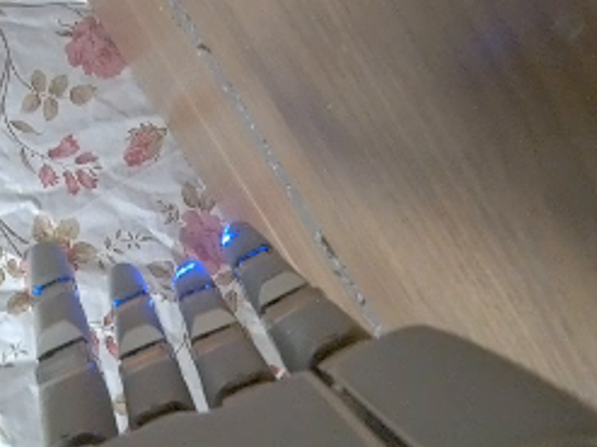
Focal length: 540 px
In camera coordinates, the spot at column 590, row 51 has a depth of 10.4 cm.
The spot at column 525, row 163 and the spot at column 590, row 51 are 3.1 cm apart.
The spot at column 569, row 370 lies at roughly 16.4 cm from the camera.
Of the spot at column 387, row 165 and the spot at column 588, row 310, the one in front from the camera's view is the spot at column 588, row 310.
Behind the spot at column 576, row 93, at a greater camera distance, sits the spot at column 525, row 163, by 2.1 cm.
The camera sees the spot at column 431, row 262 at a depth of 19.6 cm.
